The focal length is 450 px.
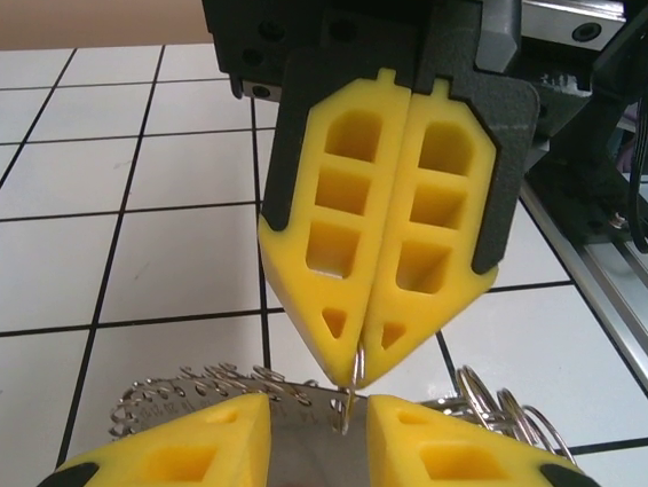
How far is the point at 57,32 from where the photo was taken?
550 mm

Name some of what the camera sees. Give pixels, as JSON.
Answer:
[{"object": "toothed keyring", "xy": [183, 390]}]

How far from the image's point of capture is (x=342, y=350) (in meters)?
0.09

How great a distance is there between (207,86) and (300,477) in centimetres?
42.9

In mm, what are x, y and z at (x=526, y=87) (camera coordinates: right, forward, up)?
(41, 93, 32)

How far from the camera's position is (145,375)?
9.48 inches

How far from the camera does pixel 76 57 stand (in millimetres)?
501

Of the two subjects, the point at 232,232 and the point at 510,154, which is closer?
the point at 510,154

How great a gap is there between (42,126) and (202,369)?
0.30 m

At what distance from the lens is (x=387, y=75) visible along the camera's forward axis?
92 millimetres

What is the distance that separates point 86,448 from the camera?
0.699 feet

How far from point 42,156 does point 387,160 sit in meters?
0.38

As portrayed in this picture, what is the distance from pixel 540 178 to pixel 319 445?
1.037 ft

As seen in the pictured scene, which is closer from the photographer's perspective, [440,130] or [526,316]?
[440,130]

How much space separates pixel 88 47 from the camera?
56.7 centimetres

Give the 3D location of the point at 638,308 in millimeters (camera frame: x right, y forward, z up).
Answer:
(194, 282, -40)

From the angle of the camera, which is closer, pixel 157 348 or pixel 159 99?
pixel 157 348

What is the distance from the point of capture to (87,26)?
1.809 feet
